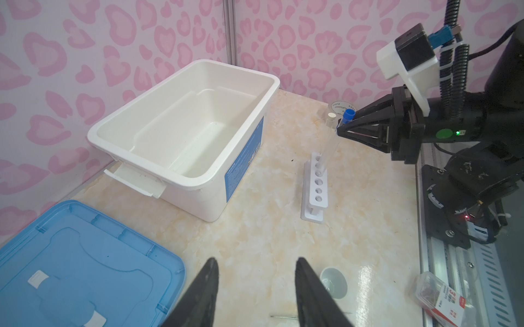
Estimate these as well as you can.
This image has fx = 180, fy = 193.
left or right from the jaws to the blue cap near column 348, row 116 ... right
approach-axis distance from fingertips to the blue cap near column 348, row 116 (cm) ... 22.8
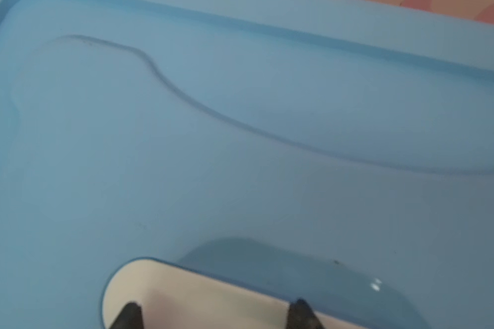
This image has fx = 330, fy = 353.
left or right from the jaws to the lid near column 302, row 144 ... right
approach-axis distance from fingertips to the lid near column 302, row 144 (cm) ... 4.0
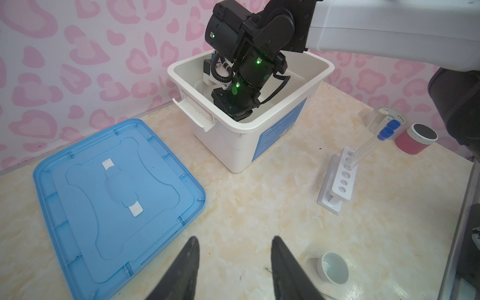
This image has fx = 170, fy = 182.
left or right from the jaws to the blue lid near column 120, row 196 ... left
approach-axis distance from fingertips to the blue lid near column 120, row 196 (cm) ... 21.5
